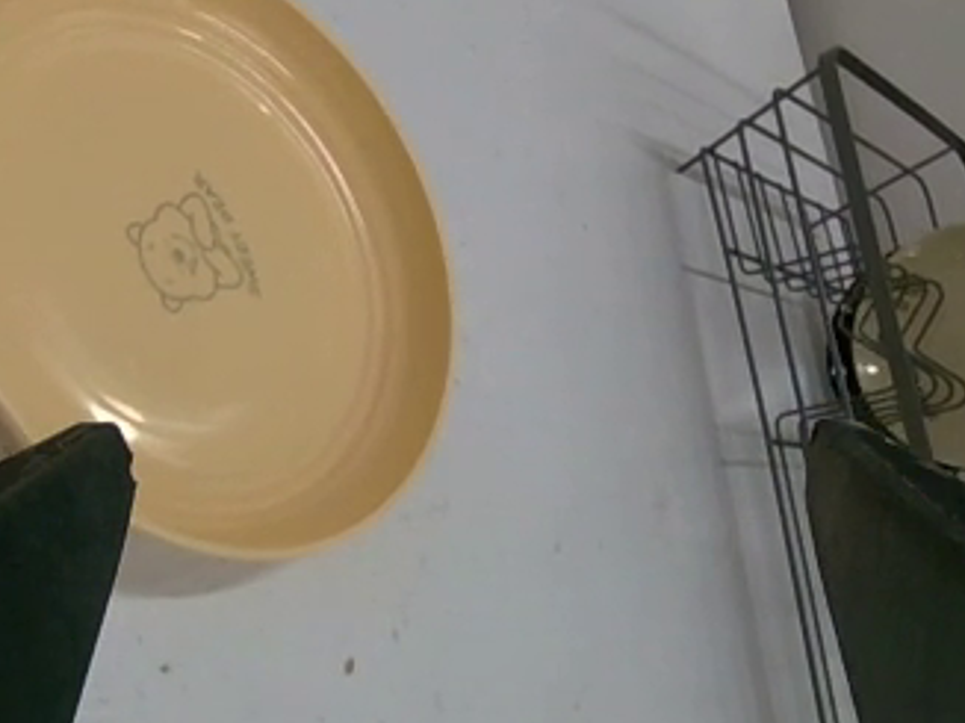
Moving forward 81 mm along where it's aimed, does the hand stay short of the plate at column 178, row 228? (Y/N) Y
How far to the side of the end effector does the plate at column 178, row 228 lie? Answer in millimetres. A rough figure will do. left: 96 mm
